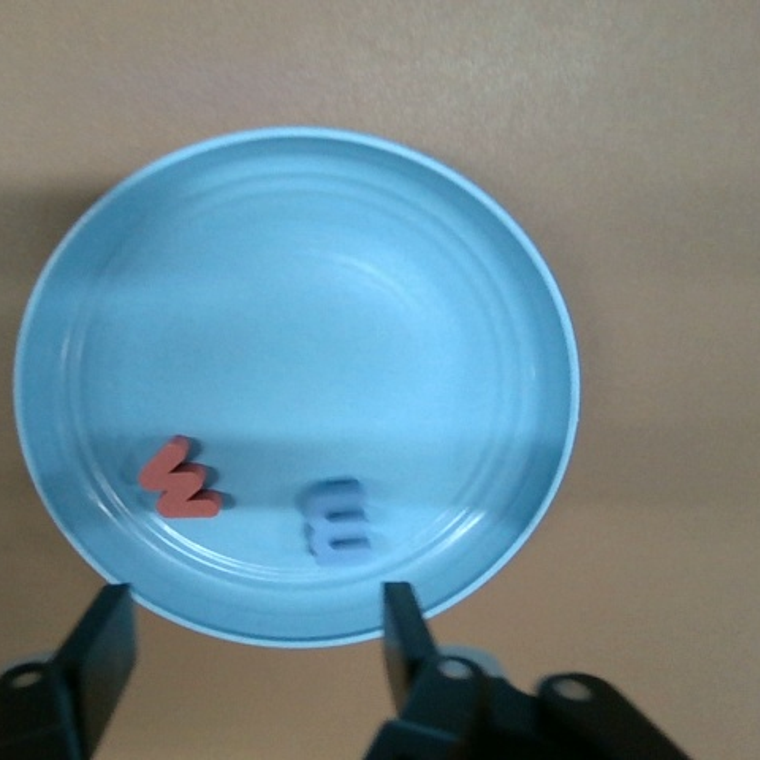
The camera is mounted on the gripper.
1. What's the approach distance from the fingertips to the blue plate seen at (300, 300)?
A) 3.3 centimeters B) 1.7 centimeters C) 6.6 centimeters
C
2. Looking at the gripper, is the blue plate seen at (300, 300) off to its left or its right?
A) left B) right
B
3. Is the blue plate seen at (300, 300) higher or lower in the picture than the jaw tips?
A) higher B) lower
A
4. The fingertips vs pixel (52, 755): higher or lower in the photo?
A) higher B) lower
A
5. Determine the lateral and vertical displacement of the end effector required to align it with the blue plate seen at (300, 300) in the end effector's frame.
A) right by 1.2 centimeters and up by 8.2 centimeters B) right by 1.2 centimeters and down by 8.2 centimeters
A
